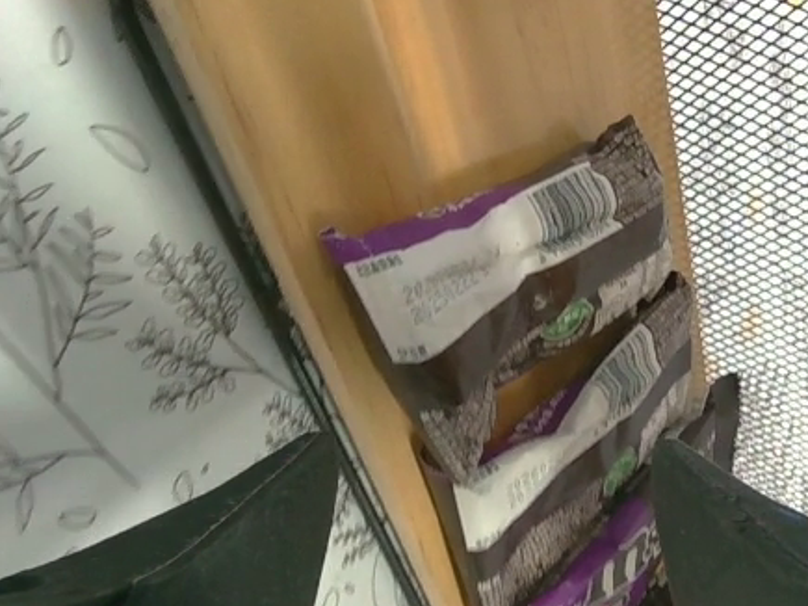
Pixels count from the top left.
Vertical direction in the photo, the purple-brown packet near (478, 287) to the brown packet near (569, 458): down.
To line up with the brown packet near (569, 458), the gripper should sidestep right.
